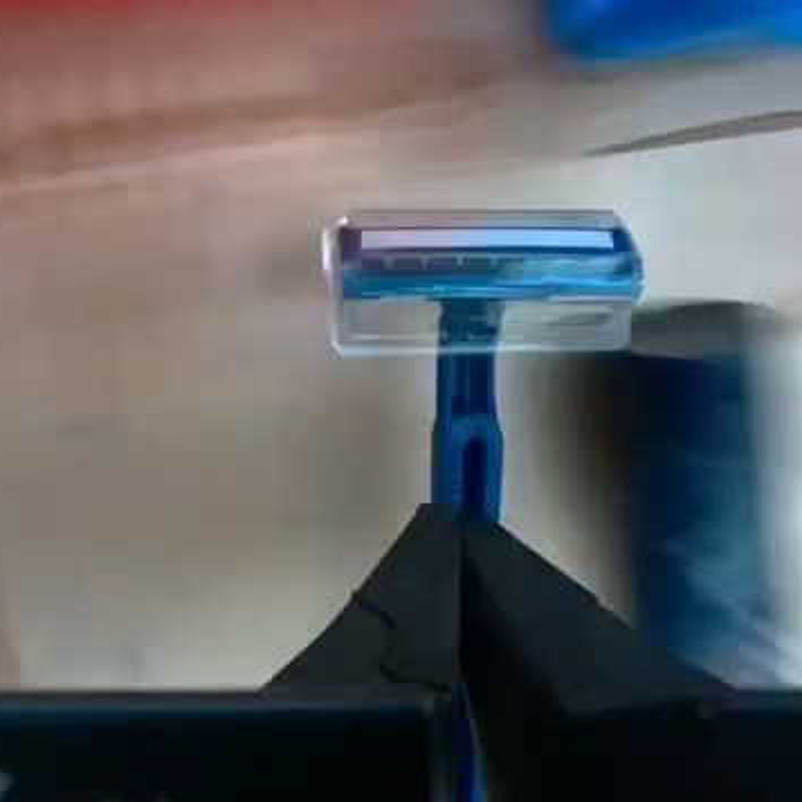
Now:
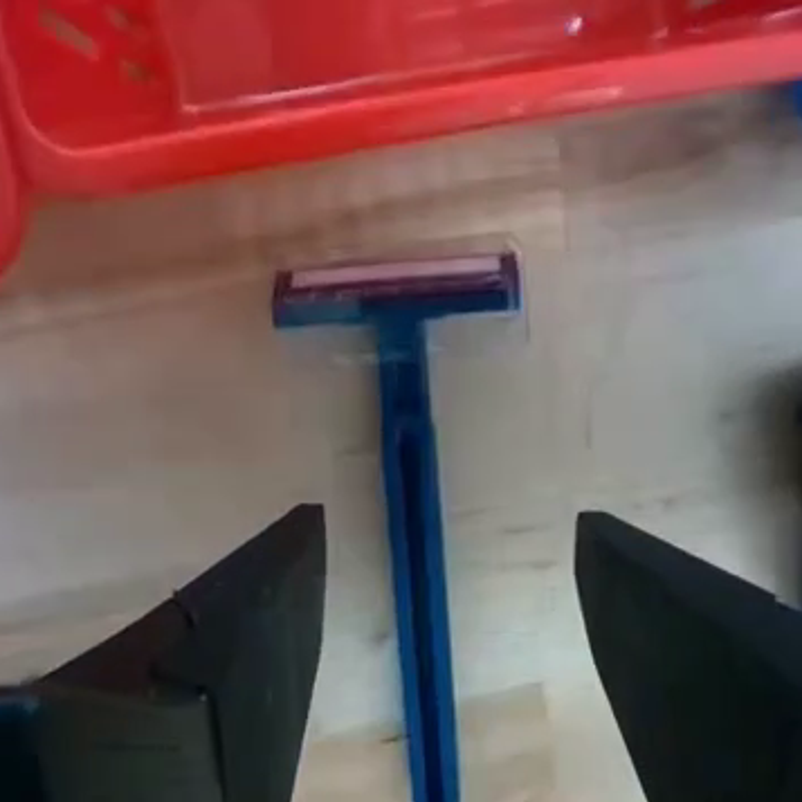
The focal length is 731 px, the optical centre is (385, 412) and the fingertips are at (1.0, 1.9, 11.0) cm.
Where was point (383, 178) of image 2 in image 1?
[103, 83]
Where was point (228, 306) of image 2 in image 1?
out of view
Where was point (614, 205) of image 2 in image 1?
[380, 136]
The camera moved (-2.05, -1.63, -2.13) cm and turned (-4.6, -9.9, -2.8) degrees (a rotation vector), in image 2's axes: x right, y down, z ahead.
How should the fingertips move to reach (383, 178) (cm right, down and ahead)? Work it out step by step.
Match in image 1: (103, 83)
Lens distortion: small
Without the rotation = (103, 83) rotated by (4.6, 9.9, 2.8) degrees = (249, 17)
Parallax in y = 17 - 178 = -161 px
Pixels from centre = 17 - 412 = -395 px
Depth = (focal length · move down - pixels from centre · move ahead) / parallax = (731 · (-1.63) - (-395) · (-2.13)) / (-161) = (-1191.53 - 841.35) / (-161) = -2032.88 / (-161) = 12.6 cm
Right of the camera = (x - centre x) · depth / focal length = (383 - 385) · 12.6 / 731 = 0.0 cm
Down from the camera = (y - centre y) · depth / focal length = (178 - 412) · 12.6 / 731 = -4.0 cm
From the fingertips = (right, down, depth) - fingertips = (0.0, -4.0, 12.6) - (1.0, 1.9, 11.0) = (-1.0, -5.9, 1.6) cm
If I closed now, would that point be between the fingertips? no
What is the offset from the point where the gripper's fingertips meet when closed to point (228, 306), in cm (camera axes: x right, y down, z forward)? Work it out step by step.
Match in image 1: out of view, so can't triangulate
Estimated depth ≈ 12.9 cm
Right of the camera = (x - centre x) · depth / focal length = (228 - 385) · 12.9 / 731 = -2.8 cm
Down from the camera = (y - centre y) · depth / focal length = (306 - 412) · 12.9 / 731 = -1.9 cm
From the fingertips = (right, down, depth) - fingertips = (-2.8, -1.9, 12.9) - (1.0, 1.9, 11.0) = (-3.8, -3.8, 1.9) cm
If I closed now, would that point be between the fingertips? no
